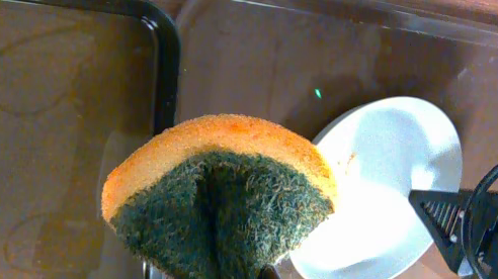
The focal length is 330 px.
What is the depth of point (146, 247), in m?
0.07
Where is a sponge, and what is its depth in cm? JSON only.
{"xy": [220, 195], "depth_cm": 7.6}
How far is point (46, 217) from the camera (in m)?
0.22
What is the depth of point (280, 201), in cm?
7.6
